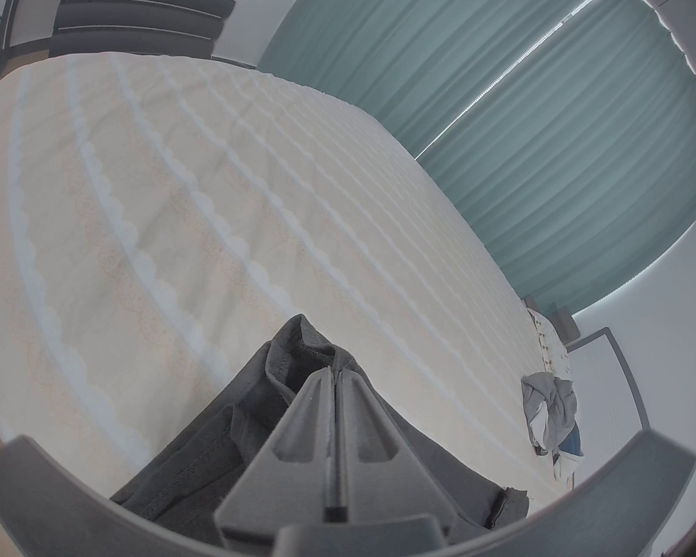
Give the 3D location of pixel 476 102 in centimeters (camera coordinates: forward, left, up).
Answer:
(101.5, -80.8, 104.6)

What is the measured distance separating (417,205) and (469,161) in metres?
0.99

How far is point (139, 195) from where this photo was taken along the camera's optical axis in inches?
5.17

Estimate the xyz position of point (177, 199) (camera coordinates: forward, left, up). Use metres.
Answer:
(0.157, 0.150, 0.067)

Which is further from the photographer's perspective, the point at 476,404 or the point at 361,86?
the point at 361,86

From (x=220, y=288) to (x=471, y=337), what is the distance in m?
0.44

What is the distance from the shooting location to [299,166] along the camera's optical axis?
0.31 metres

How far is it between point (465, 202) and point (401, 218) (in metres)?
1.18

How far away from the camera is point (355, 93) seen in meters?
1.29

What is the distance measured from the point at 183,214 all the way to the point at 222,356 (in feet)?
0.41

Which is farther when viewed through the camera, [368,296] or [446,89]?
[446,89]

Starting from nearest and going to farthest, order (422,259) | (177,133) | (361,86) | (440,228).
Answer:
(177,133) < (422,259) < (440,228) < (361,86)

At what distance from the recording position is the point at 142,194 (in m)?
0.13

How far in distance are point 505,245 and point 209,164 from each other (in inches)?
67.62

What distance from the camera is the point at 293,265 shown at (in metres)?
0.22

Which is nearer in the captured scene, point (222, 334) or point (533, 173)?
point (222, 334)

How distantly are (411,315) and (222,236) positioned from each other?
25.7 centimetres

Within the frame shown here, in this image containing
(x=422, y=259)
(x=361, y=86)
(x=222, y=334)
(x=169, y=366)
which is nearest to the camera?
(x=169, y=366)

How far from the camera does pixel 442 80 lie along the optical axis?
40.48 inches

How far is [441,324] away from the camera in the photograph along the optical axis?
0.36m

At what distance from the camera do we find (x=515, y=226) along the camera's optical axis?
1.28m

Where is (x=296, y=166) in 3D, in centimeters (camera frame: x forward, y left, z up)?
(30.7, 7.7, 16.8)

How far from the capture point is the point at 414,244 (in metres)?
0.44
